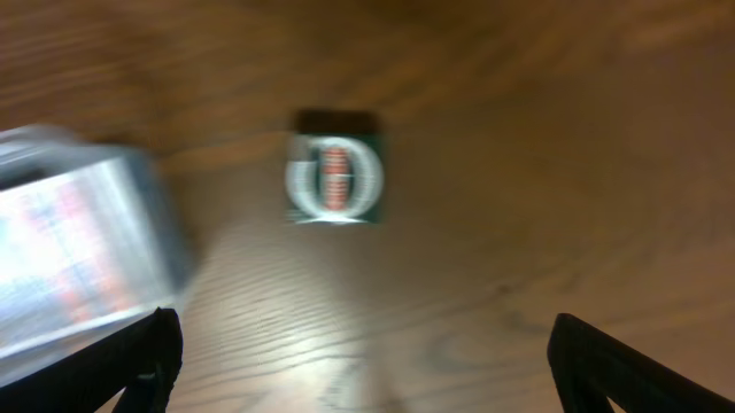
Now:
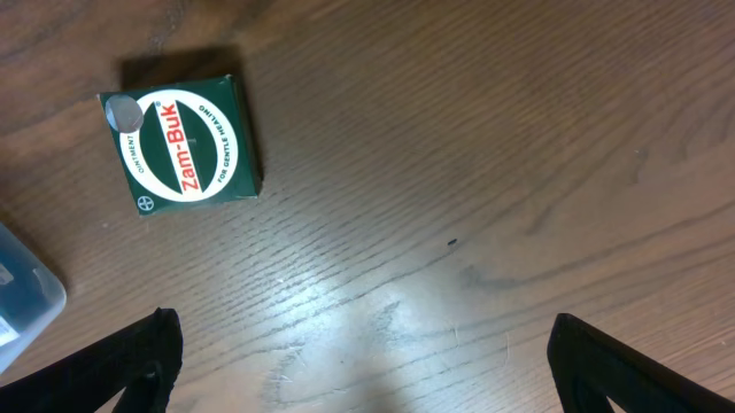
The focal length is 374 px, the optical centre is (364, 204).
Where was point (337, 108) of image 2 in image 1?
[441, 170]
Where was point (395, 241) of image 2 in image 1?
[461, 279]
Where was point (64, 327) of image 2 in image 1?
[183, 306]
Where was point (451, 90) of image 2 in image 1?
[524, 171]
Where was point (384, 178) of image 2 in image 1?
[463, 228]
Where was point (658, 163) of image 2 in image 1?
[666, 252]
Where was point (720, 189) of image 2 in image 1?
[711, 281]
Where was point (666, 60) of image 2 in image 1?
[677, 176]
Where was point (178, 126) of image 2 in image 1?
[344, 163]
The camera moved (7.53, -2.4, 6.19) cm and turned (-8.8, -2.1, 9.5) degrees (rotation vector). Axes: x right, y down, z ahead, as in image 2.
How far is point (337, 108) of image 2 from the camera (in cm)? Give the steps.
Same point in image 1: (441, 170)
Lens distortion: small
Corrected for the turn = (441, 170) rotated by (8.8, 2.1, -9.5) degrees = (446, 96)
Disparity in x = 446 - 337 = 109 px
Pixels from centre = 446 - 364 = 82 px
Depth = (focal length * move right - pixels from centre * move ahead) / disparity = (374 * 7.53 - 82 * 6.19) / 109 = (2816.22 - 507.58) / 109 = 2308.64 / 109 = 21.2 cm
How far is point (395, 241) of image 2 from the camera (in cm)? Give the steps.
Same point in image 1: (461, 279)
Lens distortion: small
Corrected for the turn = (461, 279) rotated by (8.8, 2.1, -9.5) degrees = (480, 203)
Disparity in x = 480 - 395 = 85 px
Pixels from centre = 480 - 364 = 116 px
Depth = (focal length * move right - pixels from centre * move ahead) / disparity = (374 * 7.53 - 116 * 6.19) / 85 = (2816.22 - 718.04) / 85 = 2098.18 / 85 = 24.7 cm
